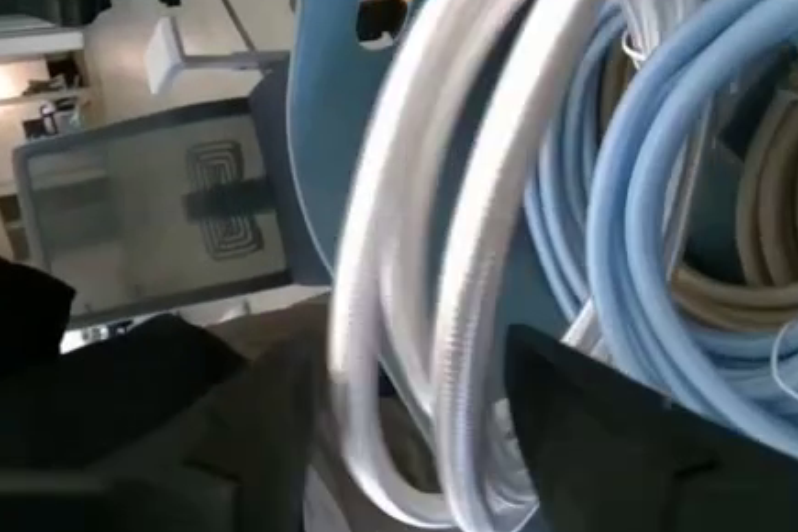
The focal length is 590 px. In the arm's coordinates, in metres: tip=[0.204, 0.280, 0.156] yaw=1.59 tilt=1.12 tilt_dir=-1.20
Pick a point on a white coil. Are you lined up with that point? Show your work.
White coil: at (397, 263)
Going straight down, the gripper lands at: (408, 348)
Error right in the picture ≈ -0.006 m
Error up in the picture ≈ 0.016 m
Picture right, in the arm's axes = (cos(yaw), sin(yaw)) = (cos(1.59), sin(1.59)) = (-0.019, 1.000)
Picture up, in the arm's axes = (-sin(yaw), cos(yaw)) = (-1.000, -0.019)
Move = error right × picture right + error up × picture up = -0.006 × (-0.019, 1.000) + 0.016 × (-1.000, -0.019) = (-0.016, -0.006) m
New position = tip + move = (0.204, 0.280) + (-0.016, -0.006) = (0.188, 0.274) m
Length of the move = √((-0.016)² + (-0.006)²) = 0.017 m
Lined up (within 0.02 m)? 0.017 < 0.02, so yes
